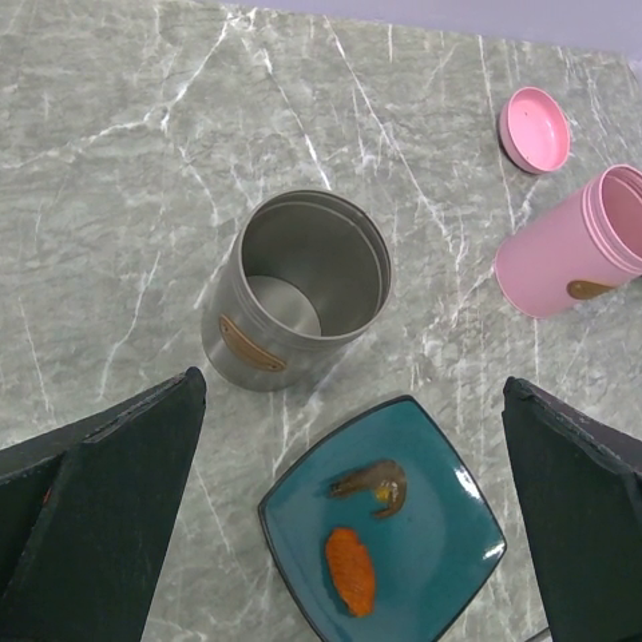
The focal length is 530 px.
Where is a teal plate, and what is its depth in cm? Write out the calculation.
Position in the image: (462, 528)
Opposite edges: (292, 595), (472, 480)
Size in the image = √((472 - 292)² + (595 - 480)²) = 214 px
Physical size ≈ 18.8 cm
Distance from the camera = focal length × physical size / size in the image = 530 × 18.8 / 214 = 46.6 cm
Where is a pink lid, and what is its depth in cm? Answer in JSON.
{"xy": [535, 130], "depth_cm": 70.0}
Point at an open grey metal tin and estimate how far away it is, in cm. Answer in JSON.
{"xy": [301, 286], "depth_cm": 46.5}
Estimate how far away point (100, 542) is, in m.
0.095
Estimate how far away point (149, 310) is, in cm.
42.9
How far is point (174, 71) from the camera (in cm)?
51.0
